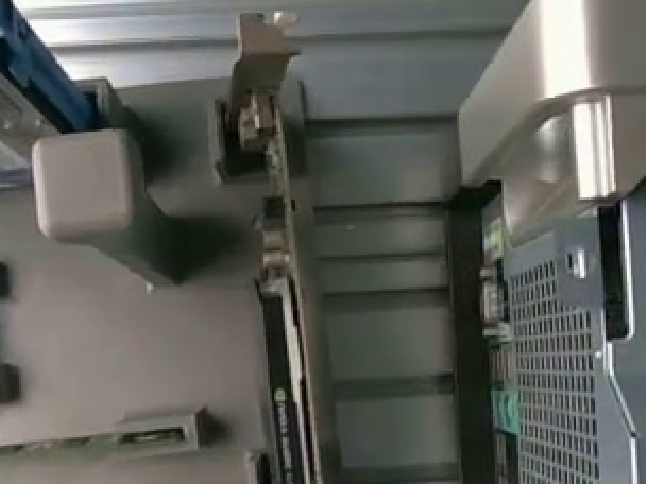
Q1. In this picture, how far from the camera is the holder at (x=60, y=338) (m)? Just the number.
A1. 0.37

Q2. how far away is the holder at (x=60, y=338) from the ram at (x=86, y=442)
Measure in m. Just the number.
A2. 0.05

Q3. Are the camera and the ram at (x=86, y=442) separated by more than 0.6 m? Write 1 for yes and 0 for no.
A3. 0

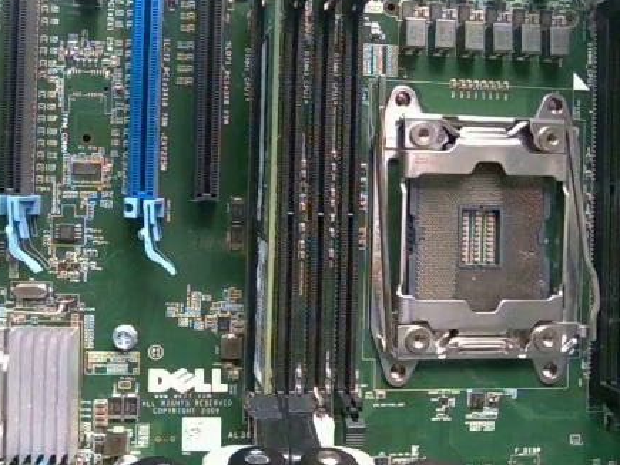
Q4. In this picture, how far from the camera is the ribbed heatsink at (x=3, y=392) (m)? Just the number.
A4. 0.17

Q5. how far away is the ribbed heatsink at (x=3, y=392) from the surface at (x=372, y=59)
Measure in m. Just the number.
A5. 0.16

Q6. Are the camera and the surface at (x=201, y=267) separated by more than 0.3 m? Write 1 for yes and 0 for no.
A6. 0

